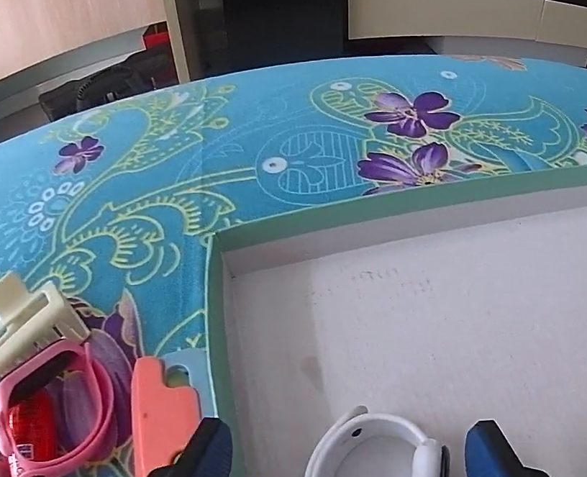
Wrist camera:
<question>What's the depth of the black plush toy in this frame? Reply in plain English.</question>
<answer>No black plush toy in view, so I can't say.</answer>
<question>Which one is more in the foreground, the spot at pixel (488, 446) or the shallow white tray at (228, 319)? Reply in plain English.</question>
<answer>In this photo, of the spot at pixel (488, 446) and the shallow white tray at (228, 319), the one closer to the camera is the spot at pixel (488, 446).</answer>
<question>Quick one: depth of the spot at pixel (562, 134)? Reply in plain English.</question>
<answer>From where the picture was taken, the spot at pixel (562, 134) is about 11.0 in away.</answer>
<question>Give a pixel on the cream hair clip, and its distance along the optical axis in inches.</question>
<answer>(30, 330), 6.9 in</answer>
<question>Find the floral cloth. Give the pixel, then the depth in inches.</question>
<answer>(136, 160), 11.5 in</answer>
<question>How far is the pink watch from me, looking through this camera? Reply in plain English.</question>
<answer>The distance between the lens and the pink watch is 7.0 in.</answer>
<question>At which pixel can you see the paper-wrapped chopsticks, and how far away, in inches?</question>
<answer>I'd need a view that shows the paper-wrapped chopsticks, and this one doesn't.</answer>
<question>Any idea how far the spot at pixel (366, 352) is from the spot at pixel (194, 292)? Reply in plain English.</question>
<answer>Measured point to point, the spot at pixel (366, 352) and the spot at pixel (194, 292) are 3.6 in apart.</answer>
